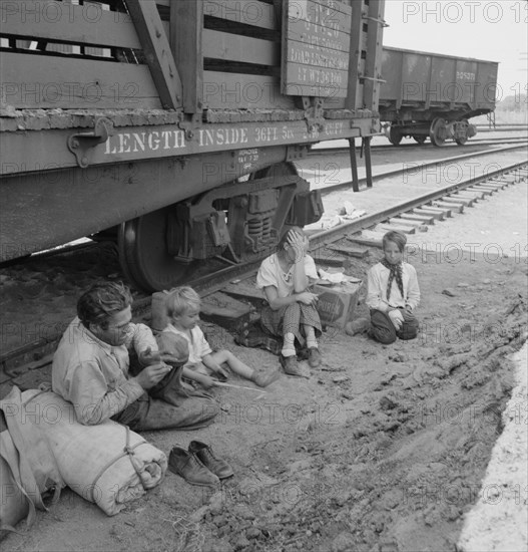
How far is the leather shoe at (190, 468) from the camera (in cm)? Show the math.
Opposite edges: (170, 450), (215, 485)
Real span across the view ≈ 29.9 cm
Span in the image = sqrt((215 - 170)^2 + (485 - 450)^2) = 57 px
Focal length ≈ 670 px
Depth = focal length * real span / span in the image = 670 * 29.9 / 57 = 351.5 cm
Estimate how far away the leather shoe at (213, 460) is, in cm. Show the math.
Opposite edges: (191, 440), (230, 478)
Real span across the view ≈ 28.5 cm
Span in the image = sqrt((230 - 191)^2 + (478 - 440)^2) = 54 px
Depth = focal length * real span / span in the image = 670 * 28.5 / 54 = 353.6 cm
